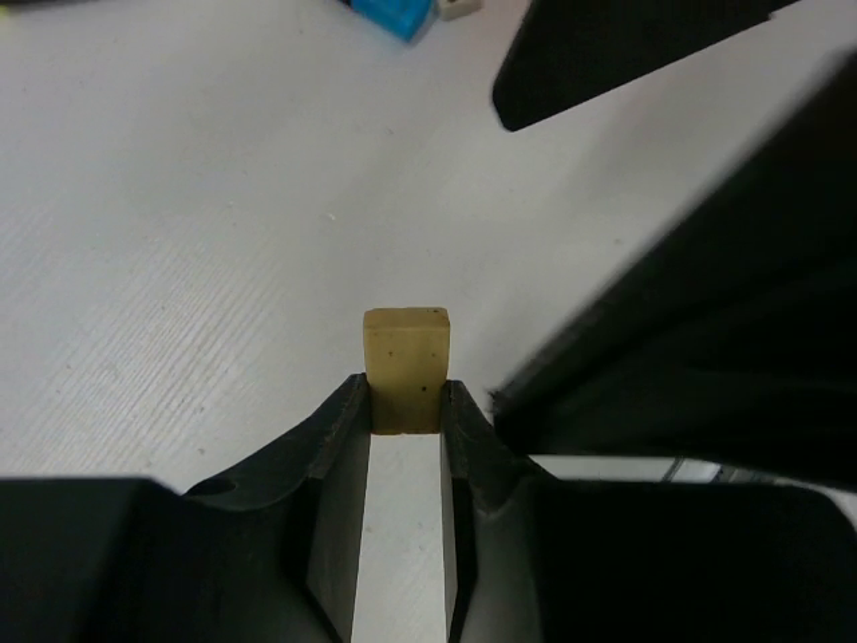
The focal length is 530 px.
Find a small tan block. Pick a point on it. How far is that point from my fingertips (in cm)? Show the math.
Where the fingertips would meet: at (403, 389), depth ~ 14.9 cm
Small tan block: at (406, 340), depth ~ 12.9 cm
Ahead = object depth - fingertip depth = 12.9 - 14.9 = -2.0 cm
Right of the fingertips ~ 0.1 cm
Down from the fingertips ~ -1.4 cm
Distance = sqrt(ahead**2 + right**2 + down**2) = sqrt((-2.0)**2 + 0.1**2 + (-1.4)**2) = 2.4 cm
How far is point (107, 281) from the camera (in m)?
0.249
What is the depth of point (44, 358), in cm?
24.5
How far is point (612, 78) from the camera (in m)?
0.130
